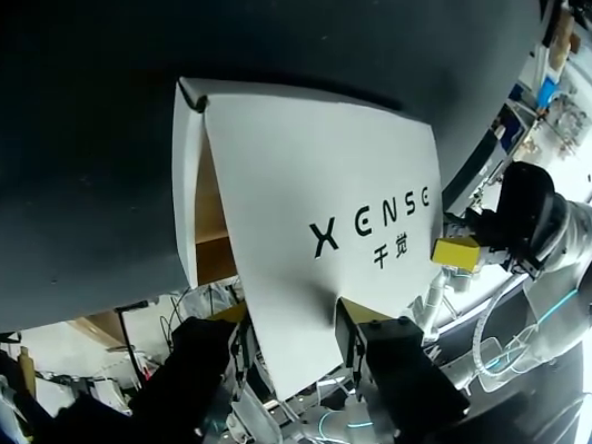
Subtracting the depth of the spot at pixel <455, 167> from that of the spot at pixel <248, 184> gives -0.40 metres.
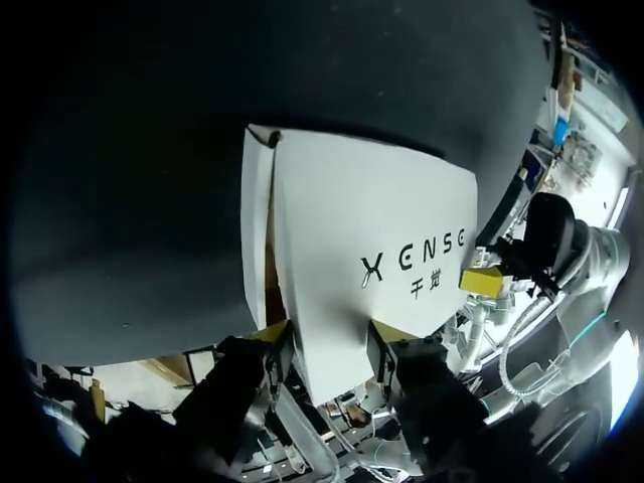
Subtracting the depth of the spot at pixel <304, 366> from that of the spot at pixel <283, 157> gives -0.03 metres.
